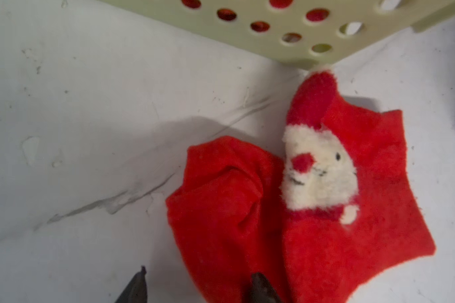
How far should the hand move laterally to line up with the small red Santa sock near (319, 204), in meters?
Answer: Maybe 0.050 m to the right.
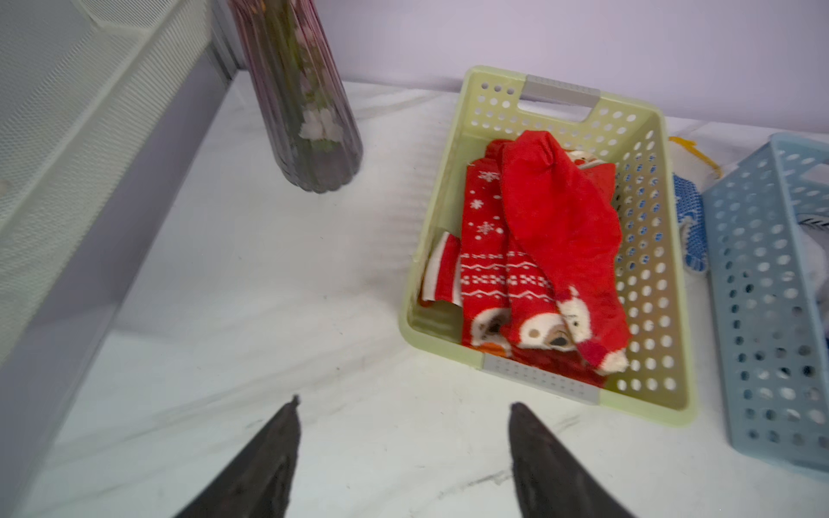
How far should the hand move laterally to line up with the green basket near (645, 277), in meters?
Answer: Maybe 0.215 m to the right.
